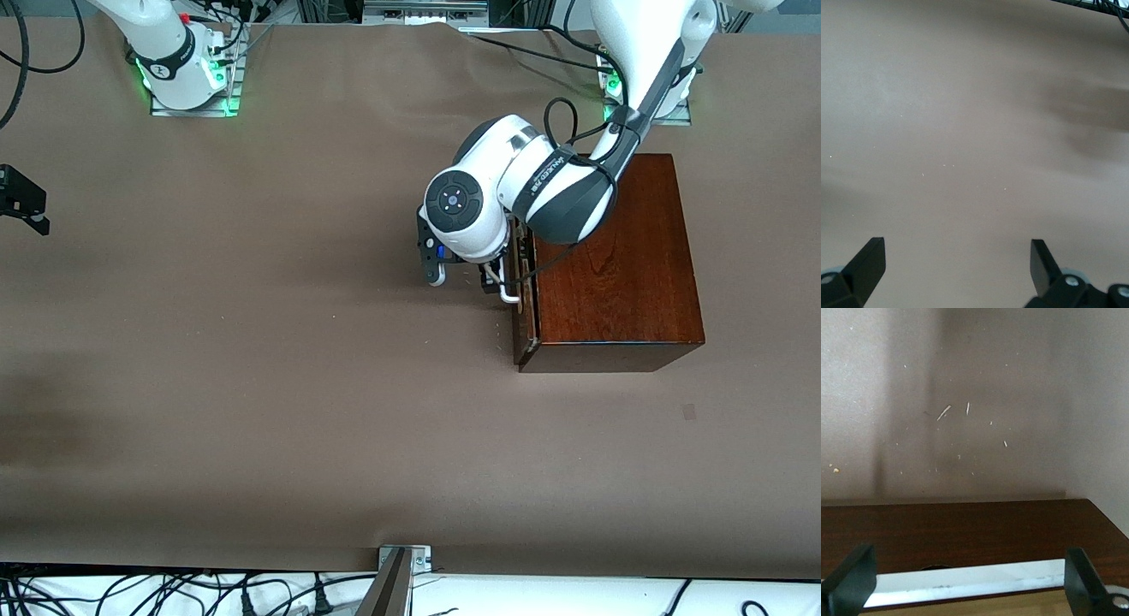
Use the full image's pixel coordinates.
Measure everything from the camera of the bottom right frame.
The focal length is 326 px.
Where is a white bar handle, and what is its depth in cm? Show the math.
Location: (969, 582)
Edges: (962, 567), (965, 596)
Size in the image = √((965 - 962)² + (596 - 567)²) = 29 px
Physical size ≈ 1.5 cm
Distance from the camera = focal length · physical size / size in the image = 326 · 1.5 / 29 = 16.9 cm
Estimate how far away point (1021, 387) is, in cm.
28.9
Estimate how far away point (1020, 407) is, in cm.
29.6
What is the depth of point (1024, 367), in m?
0.283
